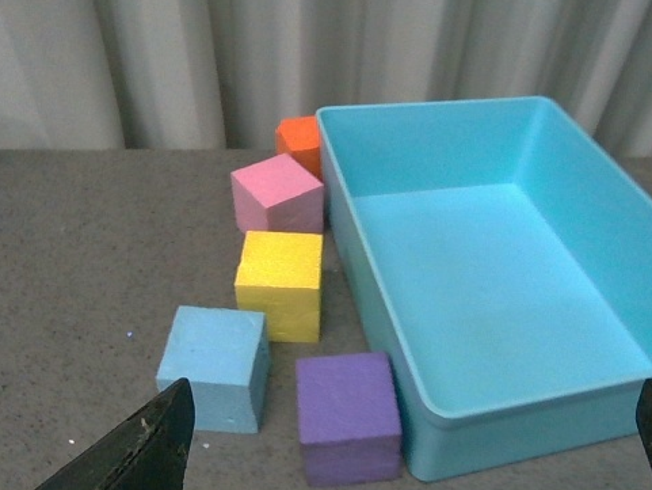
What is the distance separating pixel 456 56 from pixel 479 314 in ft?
1.07

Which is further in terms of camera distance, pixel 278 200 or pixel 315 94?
pixel 315 94

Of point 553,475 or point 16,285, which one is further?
point 16,285

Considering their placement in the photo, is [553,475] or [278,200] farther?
[278,200]

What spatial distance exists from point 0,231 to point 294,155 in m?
0.28

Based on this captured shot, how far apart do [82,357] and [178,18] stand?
0.33 metres

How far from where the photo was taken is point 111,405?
377mm

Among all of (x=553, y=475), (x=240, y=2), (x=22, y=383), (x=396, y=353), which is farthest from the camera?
(x=240, y=2)

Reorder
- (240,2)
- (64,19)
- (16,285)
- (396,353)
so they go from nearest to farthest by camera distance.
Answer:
(396,353)
(16,285)
(64,19)
(240,2)

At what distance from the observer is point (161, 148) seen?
65.1 cm

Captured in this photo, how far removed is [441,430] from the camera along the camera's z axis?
277mm

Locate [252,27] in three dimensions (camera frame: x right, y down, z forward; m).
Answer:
(-0.077, -0.231, 0.593)

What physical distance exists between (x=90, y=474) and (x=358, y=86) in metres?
0.63

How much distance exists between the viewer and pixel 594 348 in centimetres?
41.9

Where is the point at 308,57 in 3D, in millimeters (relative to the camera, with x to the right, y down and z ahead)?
(-18, -201, 595)

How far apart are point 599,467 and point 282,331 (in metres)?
0.24

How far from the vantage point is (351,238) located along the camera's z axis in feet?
1.34

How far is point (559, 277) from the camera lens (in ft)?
1.57

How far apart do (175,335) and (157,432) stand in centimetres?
28.1

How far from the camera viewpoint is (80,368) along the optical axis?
0.40m

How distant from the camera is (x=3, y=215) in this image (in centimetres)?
53.0

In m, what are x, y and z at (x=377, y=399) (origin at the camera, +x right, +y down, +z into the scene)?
(0.031, 0.091, 0.314)

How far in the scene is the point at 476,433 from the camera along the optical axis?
0.943ft
